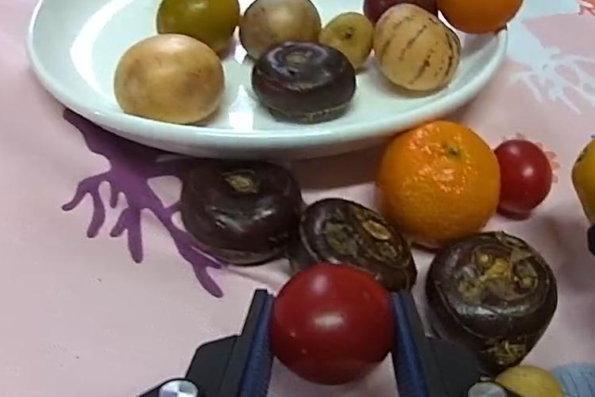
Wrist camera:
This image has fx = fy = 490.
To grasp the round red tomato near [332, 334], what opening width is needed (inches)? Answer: 1.1
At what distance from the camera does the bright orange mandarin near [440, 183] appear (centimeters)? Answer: 15.8
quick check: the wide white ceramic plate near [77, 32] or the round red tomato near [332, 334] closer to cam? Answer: round red tomato
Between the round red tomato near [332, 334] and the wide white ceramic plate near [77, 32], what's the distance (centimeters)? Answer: 22.4
